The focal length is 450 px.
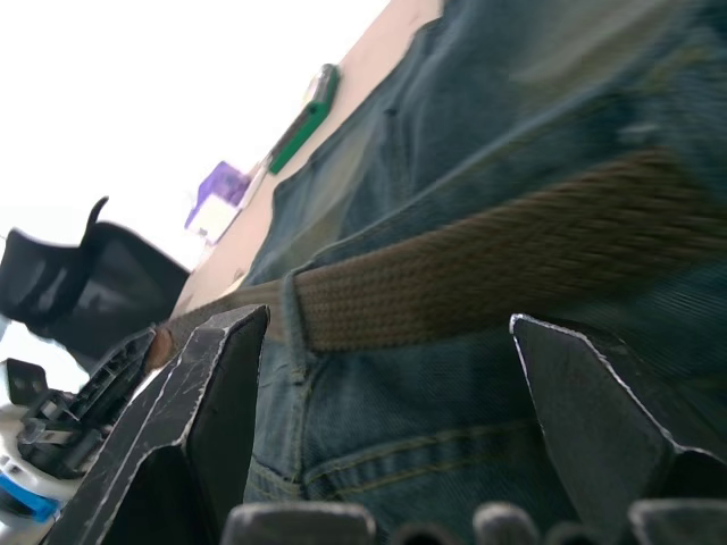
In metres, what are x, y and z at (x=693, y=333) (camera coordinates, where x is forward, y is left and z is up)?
(0.082, -0.061, -0.012)

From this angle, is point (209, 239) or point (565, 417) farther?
point (209, 239)

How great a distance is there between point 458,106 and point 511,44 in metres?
0.040

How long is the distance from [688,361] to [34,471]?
293mm

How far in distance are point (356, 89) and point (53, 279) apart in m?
0.874

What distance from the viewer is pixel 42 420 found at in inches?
9.68

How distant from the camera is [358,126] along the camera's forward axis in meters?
0.394

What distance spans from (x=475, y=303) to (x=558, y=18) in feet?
0.549

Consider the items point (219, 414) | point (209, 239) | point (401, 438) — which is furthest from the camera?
point (209, 239)

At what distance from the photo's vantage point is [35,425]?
0.800 feet

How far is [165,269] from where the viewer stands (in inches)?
38.47

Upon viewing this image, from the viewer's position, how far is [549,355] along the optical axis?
85 millimetres

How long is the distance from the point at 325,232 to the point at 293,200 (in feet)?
0.555

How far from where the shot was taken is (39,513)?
0.740ft

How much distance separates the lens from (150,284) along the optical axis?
1.007 metres

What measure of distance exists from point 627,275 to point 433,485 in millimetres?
67

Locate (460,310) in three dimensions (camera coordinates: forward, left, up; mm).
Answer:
(114, -24, -11)

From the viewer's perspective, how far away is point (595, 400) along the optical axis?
7.0 cm

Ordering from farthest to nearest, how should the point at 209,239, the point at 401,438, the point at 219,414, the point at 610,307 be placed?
the point at 209,239 → the point at 401,438 → the point at 610,307 → the point at 219,414

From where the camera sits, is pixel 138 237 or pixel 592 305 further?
pixel 138 237

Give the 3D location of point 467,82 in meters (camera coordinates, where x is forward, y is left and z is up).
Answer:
(0.226, -0.051, 0.095)

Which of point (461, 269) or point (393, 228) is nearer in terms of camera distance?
point (461, 269)

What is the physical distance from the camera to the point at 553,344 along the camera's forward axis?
3.29 inches
